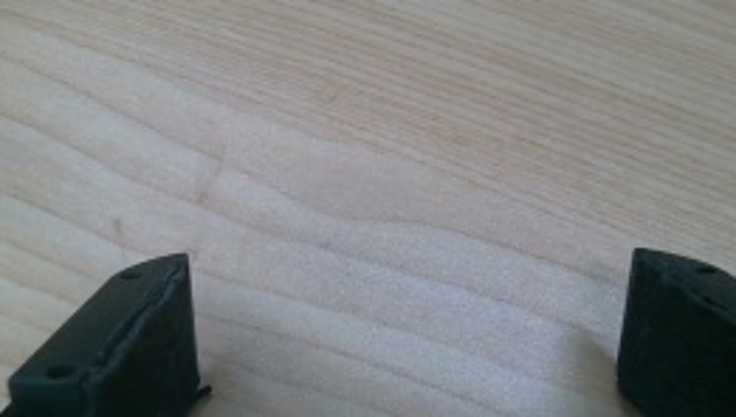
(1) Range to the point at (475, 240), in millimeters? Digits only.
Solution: 118
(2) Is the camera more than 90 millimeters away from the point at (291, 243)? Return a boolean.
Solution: true
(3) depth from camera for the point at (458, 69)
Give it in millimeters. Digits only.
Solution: 144
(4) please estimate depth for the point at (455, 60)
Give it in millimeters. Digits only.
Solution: 145
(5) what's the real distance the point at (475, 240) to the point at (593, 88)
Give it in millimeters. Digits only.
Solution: 51
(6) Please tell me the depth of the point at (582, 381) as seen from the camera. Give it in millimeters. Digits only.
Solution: 103
